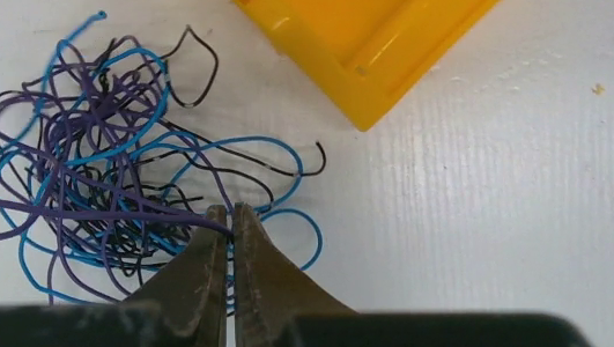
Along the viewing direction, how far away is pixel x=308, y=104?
226 mm
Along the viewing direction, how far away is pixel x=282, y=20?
147 mm
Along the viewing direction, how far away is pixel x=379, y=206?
226 mm
